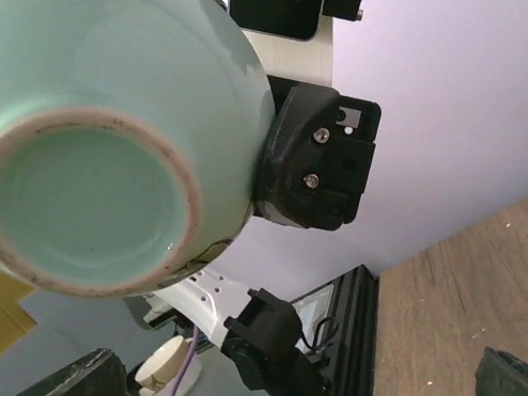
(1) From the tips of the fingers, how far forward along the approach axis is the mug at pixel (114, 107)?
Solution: 0.027 metres
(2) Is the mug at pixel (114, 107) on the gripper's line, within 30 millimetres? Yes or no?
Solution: No
